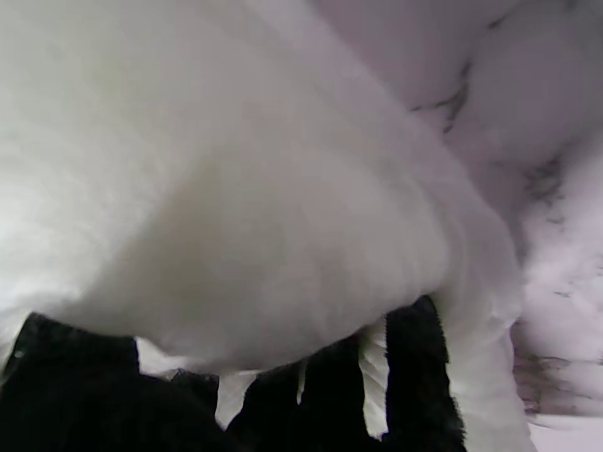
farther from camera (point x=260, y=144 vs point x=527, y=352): Point x=527, y=352.
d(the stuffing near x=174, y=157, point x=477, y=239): 9 centimetres.
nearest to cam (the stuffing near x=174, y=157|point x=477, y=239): The stuffing near x=174, y=157.
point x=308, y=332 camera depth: 9 centimetres.
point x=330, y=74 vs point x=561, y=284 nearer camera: Point x=330, y=74.
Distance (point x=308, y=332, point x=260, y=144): 5 centimetres.
